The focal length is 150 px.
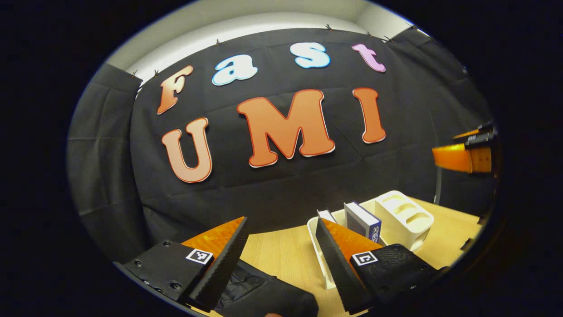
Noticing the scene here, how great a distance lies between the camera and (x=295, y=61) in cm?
55.4

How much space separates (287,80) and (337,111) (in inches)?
10.62

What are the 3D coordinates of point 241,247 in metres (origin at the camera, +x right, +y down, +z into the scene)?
(-0.037, 0.093, 0.106)

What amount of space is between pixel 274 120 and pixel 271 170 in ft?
0.784

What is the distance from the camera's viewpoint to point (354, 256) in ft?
0.202

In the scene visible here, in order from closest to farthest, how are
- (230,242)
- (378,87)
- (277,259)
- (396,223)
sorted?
(230,242) → (396,223) → (277,259) → (378,87)

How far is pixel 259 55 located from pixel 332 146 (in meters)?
0.638

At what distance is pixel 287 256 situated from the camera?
438 millimetres

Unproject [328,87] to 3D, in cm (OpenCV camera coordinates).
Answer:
(21.1, -36.8, 56.5)

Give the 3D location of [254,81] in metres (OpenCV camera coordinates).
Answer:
(-0.125, -0.405, 0.574)

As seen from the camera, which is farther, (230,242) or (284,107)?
(284,107)

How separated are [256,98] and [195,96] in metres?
0.329

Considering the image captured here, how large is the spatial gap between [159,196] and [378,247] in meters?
0.981

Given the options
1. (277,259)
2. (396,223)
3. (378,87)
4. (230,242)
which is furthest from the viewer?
(378,87)

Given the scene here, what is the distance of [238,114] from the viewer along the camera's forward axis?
0.583 meters

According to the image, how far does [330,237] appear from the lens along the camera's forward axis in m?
0.097

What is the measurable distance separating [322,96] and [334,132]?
191 mm

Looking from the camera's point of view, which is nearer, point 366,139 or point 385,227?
point 385,227

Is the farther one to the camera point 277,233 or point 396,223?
point 277,233

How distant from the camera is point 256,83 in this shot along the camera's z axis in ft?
1.886

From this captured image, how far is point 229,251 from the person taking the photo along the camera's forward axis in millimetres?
78

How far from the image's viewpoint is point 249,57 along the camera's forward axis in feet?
1.865

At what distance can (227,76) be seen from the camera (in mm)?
569
